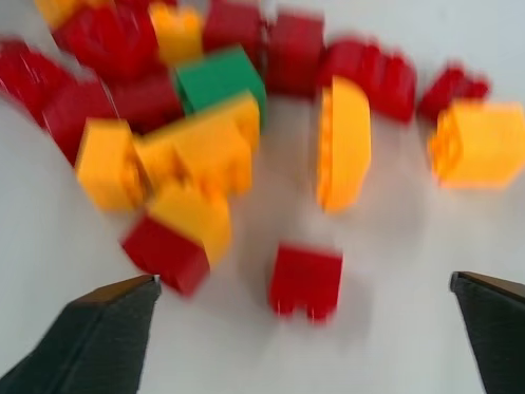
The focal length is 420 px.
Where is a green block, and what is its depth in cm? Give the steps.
Position in the image: (219, 78)
Endpoints: (175, 85), (263, 85)
Apparent size = 263 - 175 = 88 px
Physical size ≈ 4.1 cm
Distance from the camera = focal length × physical size / apparent size = 420 × 4.1 / 88 = 19.6 cm
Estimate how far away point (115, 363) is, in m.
0.075
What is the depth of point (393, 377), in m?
0.171
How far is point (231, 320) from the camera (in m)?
0.175
